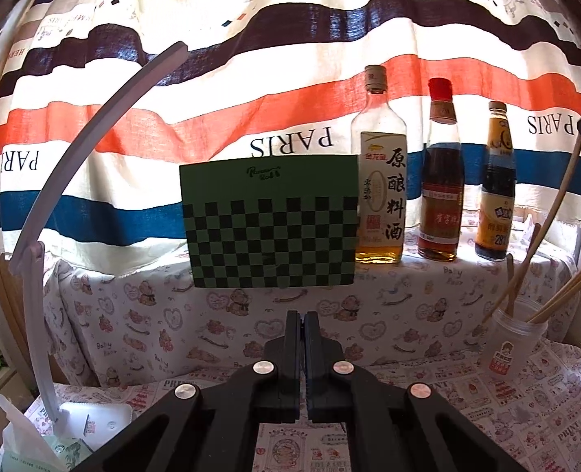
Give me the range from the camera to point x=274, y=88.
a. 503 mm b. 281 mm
b
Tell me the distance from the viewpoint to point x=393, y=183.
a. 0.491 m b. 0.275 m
b
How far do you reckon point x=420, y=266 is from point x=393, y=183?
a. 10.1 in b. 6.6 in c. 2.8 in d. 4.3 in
d
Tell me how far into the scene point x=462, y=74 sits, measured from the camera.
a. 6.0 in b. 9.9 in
b
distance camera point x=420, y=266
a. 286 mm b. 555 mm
a
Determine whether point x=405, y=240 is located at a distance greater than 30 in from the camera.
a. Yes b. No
b
